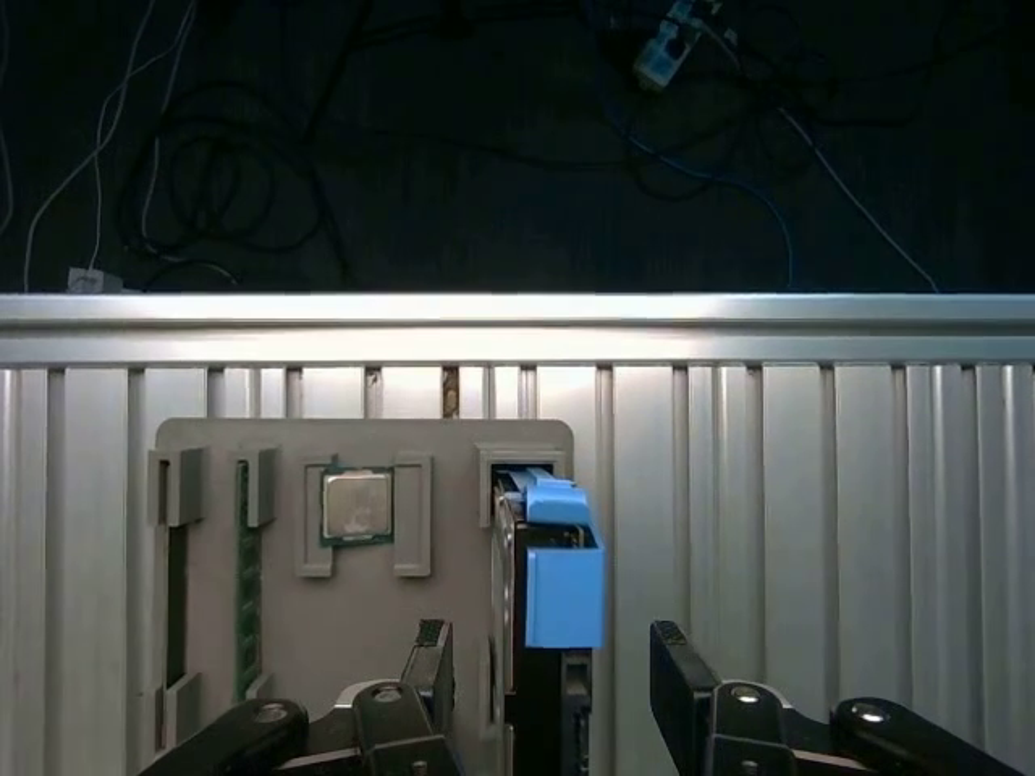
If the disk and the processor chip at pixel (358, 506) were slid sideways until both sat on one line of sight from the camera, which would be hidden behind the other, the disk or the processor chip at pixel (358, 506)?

the processor chip

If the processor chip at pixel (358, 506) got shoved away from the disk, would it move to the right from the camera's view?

no

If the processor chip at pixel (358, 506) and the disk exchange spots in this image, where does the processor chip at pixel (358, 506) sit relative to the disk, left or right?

right

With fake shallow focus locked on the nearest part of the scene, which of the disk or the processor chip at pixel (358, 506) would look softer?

the processor chip

